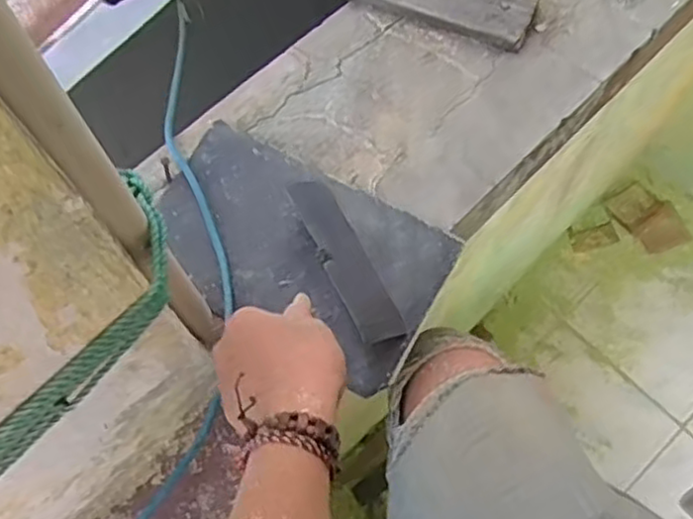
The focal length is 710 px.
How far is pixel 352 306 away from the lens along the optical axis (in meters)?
0.51

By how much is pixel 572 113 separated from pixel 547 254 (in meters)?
0.91

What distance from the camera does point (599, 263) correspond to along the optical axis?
146.1cm

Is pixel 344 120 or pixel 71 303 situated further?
pixel 344 120

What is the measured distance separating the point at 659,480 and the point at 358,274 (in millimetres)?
1055

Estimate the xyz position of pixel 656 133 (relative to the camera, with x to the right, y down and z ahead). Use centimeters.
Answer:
(63.9, -26.0, 145.9)

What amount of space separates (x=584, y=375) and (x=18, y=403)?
1246mm

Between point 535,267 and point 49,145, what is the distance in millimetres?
1292

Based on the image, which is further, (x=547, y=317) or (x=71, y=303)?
(x=547, y=317)

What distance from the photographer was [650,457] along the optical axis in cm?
132.6

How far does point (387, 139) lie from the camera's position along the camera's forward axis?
1.919 ft

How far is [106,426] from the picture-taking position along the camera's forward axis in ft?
1.38

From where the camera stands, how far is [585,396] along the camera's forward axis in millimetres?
1379

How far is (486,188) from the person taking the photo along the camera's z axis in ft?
1.88

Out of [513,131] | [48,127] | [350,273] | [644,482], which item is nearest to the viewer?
[48,127]

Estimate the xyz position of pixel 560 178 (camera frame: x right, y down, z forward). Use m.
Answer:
(0.325, -0.122, 1.075)

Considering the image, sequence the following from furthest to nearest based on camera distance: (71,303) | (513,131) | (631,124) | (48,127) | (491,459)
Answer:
(631,124), (513,131), (491,459), (71,303), (48,127)

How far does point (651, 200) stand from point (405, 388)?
1130 mm

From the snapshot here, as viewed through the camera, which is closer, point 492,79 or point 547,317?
point 492,79

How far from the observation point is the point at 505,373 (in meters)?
0.53

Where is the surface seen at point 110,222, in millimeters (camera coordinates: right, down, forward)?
(-111, -17, 334)

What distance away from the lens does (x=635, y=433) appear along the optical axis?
134.6 centimetres

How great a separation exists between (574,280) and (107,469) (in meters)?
1.17
